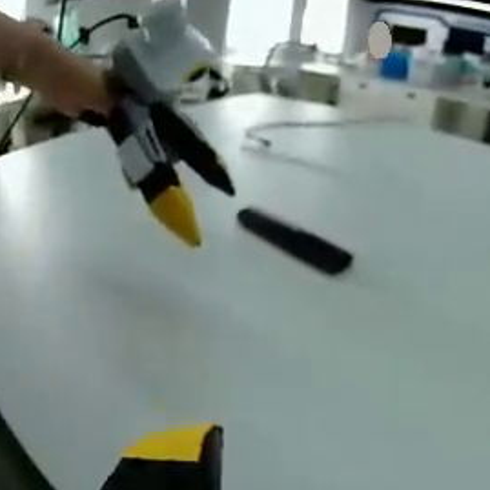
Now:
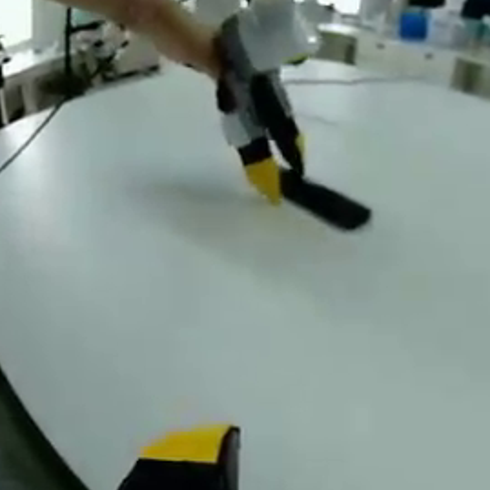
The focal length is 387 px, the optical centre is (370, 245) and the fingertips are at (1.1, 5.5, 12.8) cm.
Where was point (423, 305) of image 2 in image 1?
[404, 342]
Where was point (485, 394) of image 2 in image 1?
[468, 422]
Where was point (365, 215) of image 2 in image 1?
[346, 258]
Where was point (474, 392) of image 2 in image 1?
[457, 420]
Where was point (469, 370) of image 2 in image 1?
[451, 401]
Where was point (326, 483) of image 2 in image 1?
out of view
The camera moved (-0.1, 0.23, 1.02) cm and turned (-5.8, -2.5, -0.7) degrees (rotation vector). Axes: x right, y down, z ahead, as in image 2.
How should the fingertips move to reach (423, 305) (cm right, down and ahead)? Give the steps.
Same point in image 1: (404, 342)
Lens distortion: small
Without the rotation = (404, 342) rotated by (5.8, 2.5, 0.7) degrees = (419, 302)
Shift in x = 419 − 423 = -4 px, too small to triangulate
Depth ≈ 29.1 cm
Right of the camera = (x − centre x) × depth ÷ focal length = (423 − 370) × 29.1 ÷ 387 = 4.0 cm
Down from the camera = (y − centre y) × depth ÷ focal length = (305 − 245) × 29.1 ÷ 387 = 4.5 cm
Offset = (right, down, depth) − fingertips = (4.0, 4.5, 29.1) − (1.1, 5.5, 12.8) = (2.9, -1.0, 16.3) cm
Between the fingers? no
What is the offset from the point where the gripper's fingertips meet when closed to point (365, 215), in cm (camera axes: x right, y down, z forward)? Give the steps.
Same point in image 1: (346, 258)
Lens distortion: small
Without the rotation = (346, 258) rotated by (5.8, 2.5, 0.7) degrees = (363, 219)
Shift in y = 219 − 215 = 4 px, too small to triangulate
Depth ≈ 36.4 cm
Right of the camera = (x − centre x) × depth ÷ focal length = (365 − 370) × 36.4 ÷ 387 = -0.5 cm
Down from the camera = (y − centre y) × depth ÷ focal length = (215 − 245) × 36.4 ÷ 387 = -2.8 cm
Offset = (right, down, depth) − fingertips = (-0.5, -2.8, 36.4) − (1.1, 5.5, 12.8) = (-1.6, -8.3, 23.6) cm
Between the fingers? no
